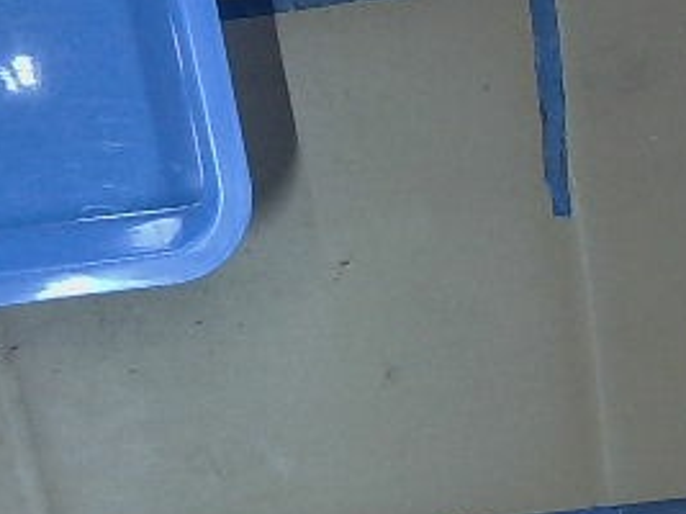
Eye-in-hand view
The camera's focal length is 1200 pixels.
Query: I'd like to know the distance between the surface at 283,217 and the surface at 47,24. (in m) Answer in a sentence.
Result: A straight line from the surface at 283,217 to the surface at 47,24 would be 0.119 metres long.
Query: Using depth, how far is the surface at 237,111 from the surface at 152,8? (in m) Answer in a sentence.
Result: A straight line from the surface at 237,111 to the surface at 152,8 would be 0.060 metres long.
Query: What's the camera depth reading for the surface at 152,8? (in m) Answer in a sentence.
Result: The camera is separated from the surface at 152,8 by 0.479 metres.
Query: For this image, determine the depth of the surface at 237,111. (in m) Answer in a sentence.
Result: Relative to the camera, the surface at 237,111 sits at a depth of 0.455 metres.
